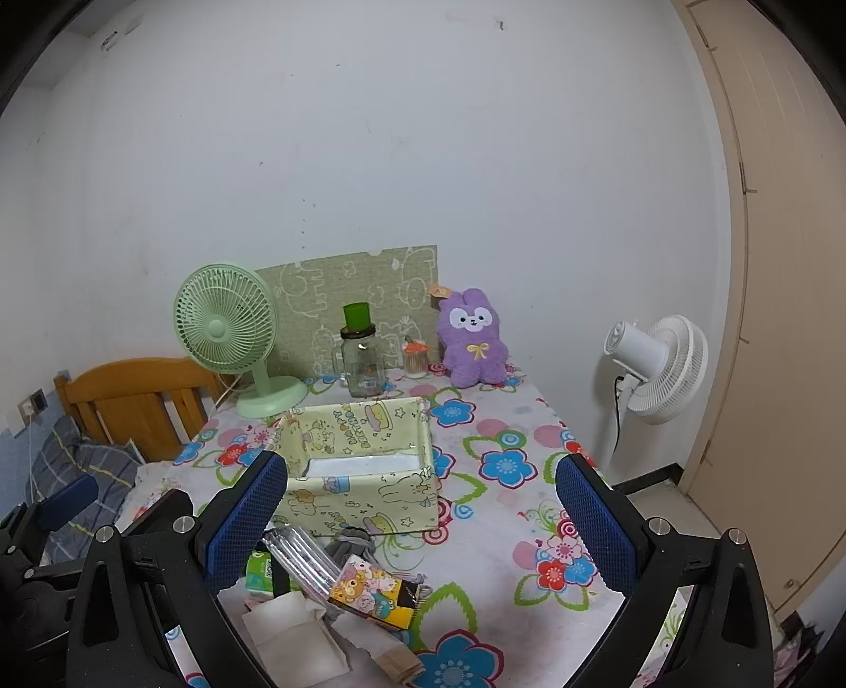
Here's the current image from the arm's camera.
**After trading the spots of the purple plush rabbit near x=468, y=321 and the white floor fan near x=665, y=359, which way would the white floor fan near x=665, y=359 have moved in the picture, right or left?**
Left

**Would the left-right distance between the green cap near x=357, y=314 and the mint-green desk fan near x=224, y=309 start shrinking if the green cap near x=357, y=314 rolled toward the right of the picture?**
No

**If motion from the white floor fan near x=665, y=359's position to the green cap near x=357, y=314's position continued one more equal step, would it end up to the right or left of the green cap near x=357, y=314?**
Left

**If this photo were flipped horizontally, which side of the purple plush rabbit near x=468, y=321 would the mint-green desk fan near x=224, y=309 appear on, left or right?**
Right

